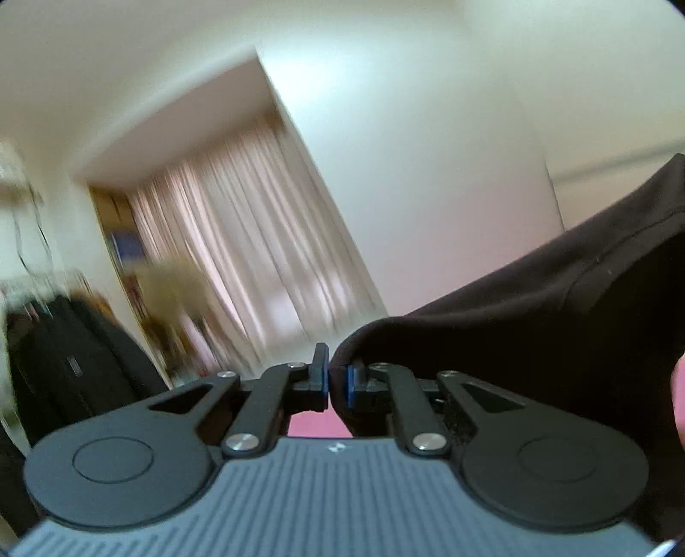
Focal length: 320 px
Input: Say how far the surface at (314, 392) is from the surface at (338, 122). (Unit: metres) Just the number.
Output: 1.42
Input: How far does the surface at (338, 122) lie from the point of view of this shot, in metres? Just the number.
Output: 1.32
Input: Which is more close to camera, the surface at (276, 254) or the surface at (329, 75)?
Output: surface at (329, 75)
